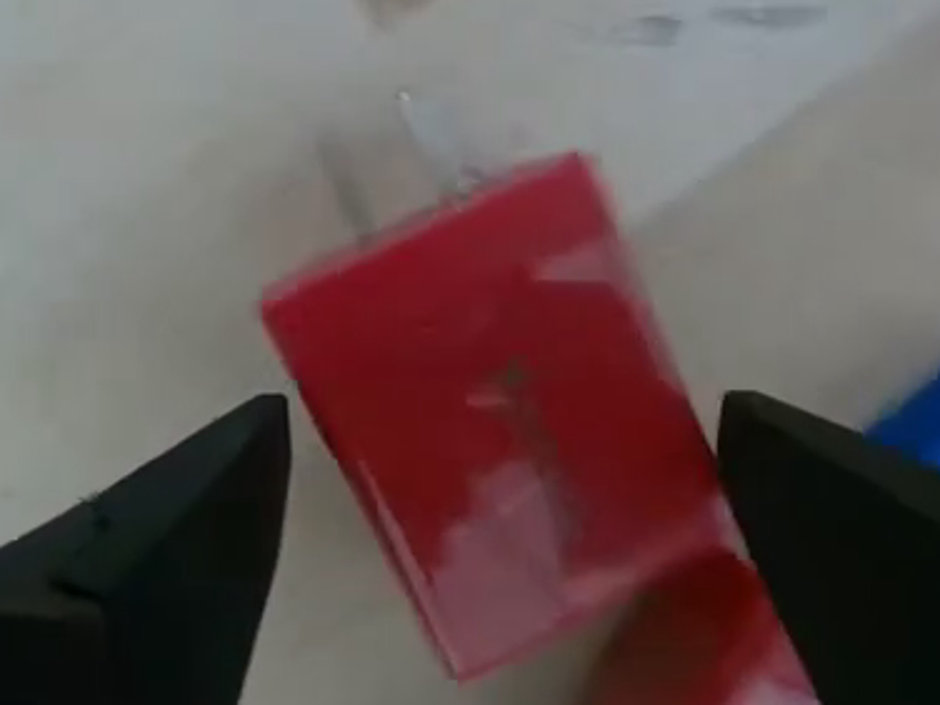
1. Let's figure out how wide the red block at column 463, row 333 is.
About 4.3 centimetres
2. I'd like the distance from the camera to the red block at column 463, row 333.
About 10.0 centimetres
